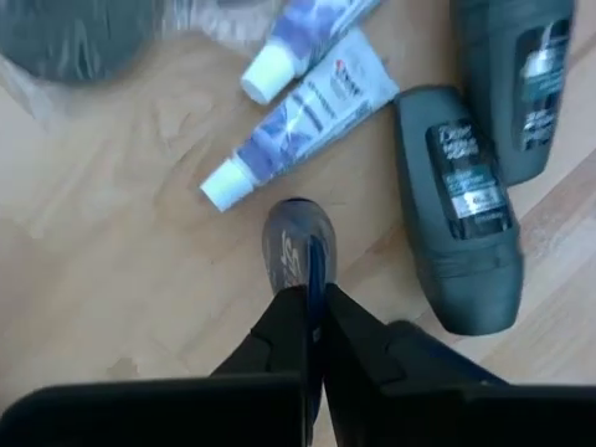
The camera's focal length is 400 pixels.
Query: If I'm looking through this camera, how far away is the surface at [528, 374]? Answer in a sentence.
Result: Measured from the camera, the surface at [528, 374] is 9.1in away.
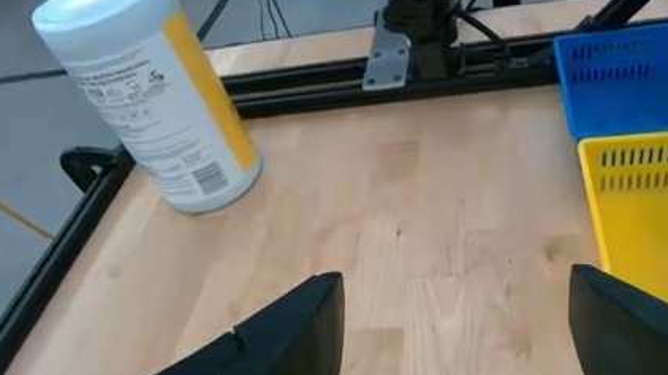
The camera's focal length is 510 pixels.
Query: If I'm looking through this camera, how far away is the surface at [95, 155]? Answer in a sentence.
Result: Measured from the camera, the surface at [95, 155] is 24.3in away.
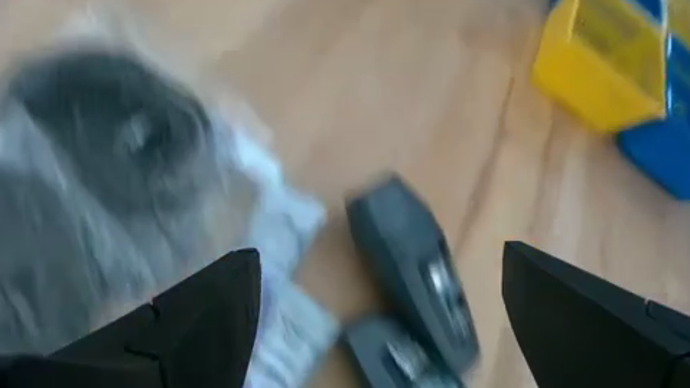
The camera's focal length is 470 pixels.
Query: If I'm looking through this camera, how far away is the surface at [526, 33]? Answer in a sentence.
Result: Measured from the camera, the surface at [526, 33] is 18.4in away.
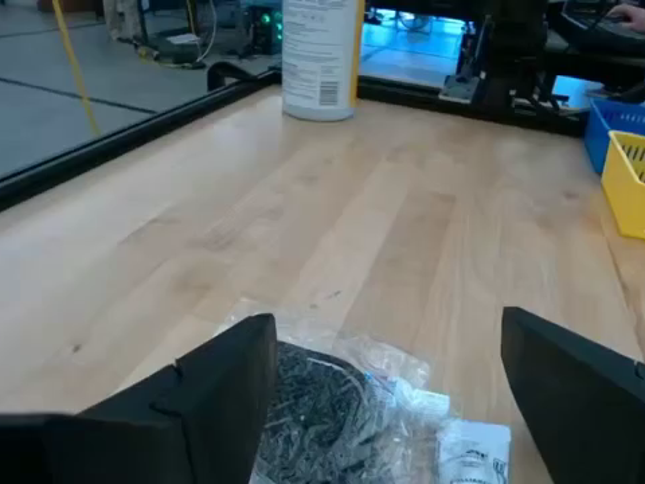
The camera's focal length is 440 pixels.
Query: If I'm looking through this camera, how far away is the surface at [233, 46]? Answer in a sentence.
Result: Measured from the camera, the surface at [233, 46] is 171.4in away.
